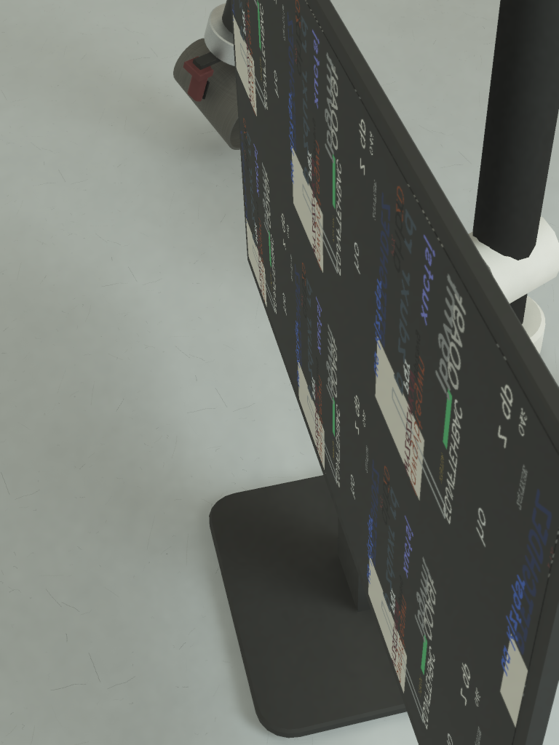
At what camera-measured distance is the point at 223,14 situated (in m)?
1.187

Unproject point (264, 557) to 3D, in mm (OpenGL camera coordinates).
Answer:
(-12, -143, -897)

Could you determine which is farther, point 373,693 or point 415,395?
point 373,693

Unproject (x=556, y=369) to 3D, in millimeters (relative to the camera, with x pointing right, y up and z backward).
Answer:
(251, 3, -1051)

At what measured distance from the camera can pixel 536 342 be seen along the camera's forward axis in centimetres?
103.5

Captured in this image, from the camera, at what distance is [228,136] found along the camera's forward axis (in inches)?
48.66

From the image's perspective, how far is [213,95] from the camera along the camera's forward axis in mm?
1233

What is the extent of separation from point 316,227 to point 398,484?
17.4 cm

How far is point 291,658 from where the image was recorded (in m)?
0.832

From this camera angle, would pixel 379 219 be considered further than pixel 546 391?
Yes

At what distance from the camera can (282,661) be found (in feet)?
2.724

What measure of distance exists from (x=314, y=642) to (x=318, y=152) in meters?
0.372

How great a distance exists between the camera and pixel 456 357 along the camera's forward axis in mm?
467

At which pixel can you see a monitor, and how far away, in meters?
(385, 423), 0.612 meters

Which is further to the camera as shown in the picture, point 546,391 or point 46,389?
point 46,389

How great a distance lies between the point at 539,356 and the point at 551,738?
47.9cm

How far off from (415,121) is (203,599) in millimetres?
698

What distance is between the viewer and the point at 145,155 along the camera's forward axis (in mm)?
1323
